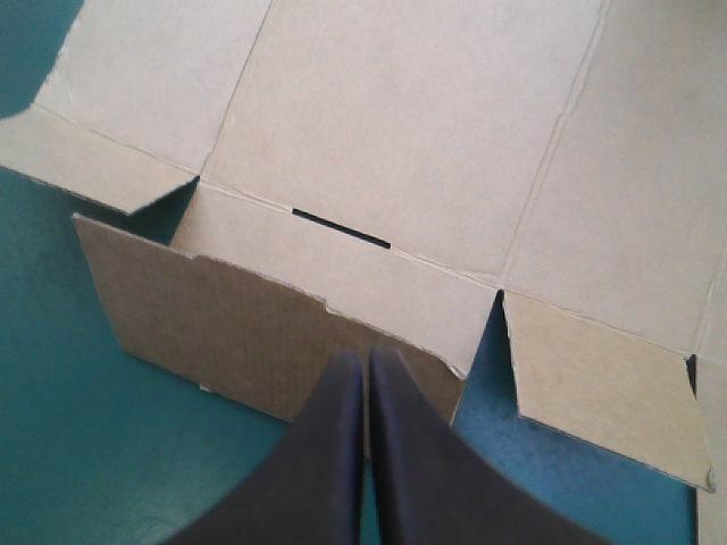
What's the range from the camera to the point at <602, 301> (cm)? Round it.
About 30 cm from the camera.
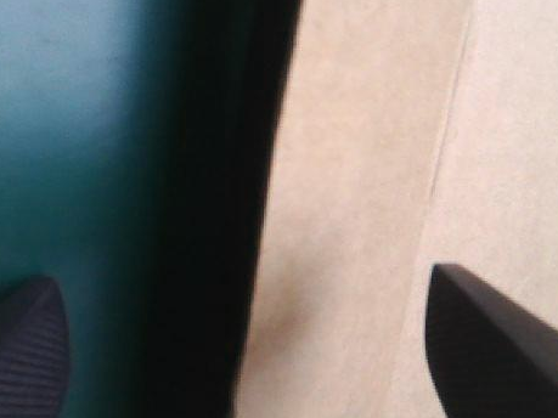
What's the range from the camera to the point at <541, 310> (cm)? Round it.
About 28 cm from the camera.
